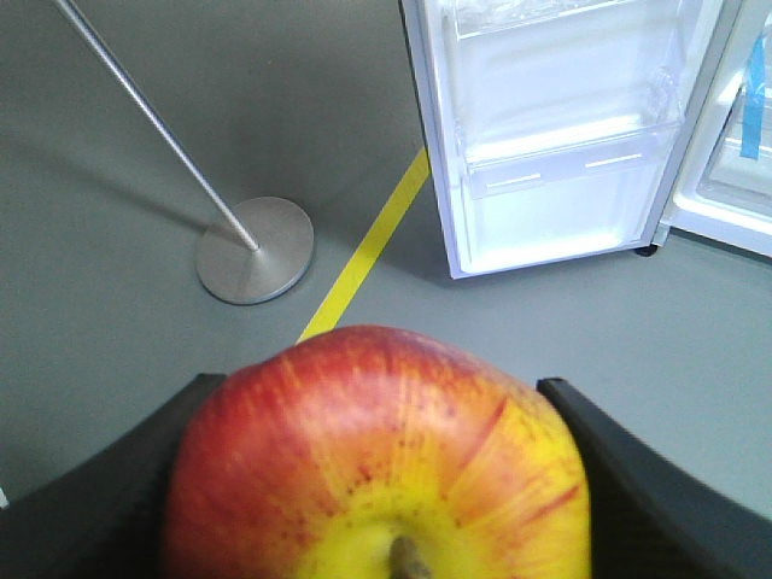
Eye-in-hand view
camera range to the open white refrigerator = 840 millimeters
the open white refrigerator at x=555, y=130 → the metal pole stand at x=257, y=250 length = 753 millimeters
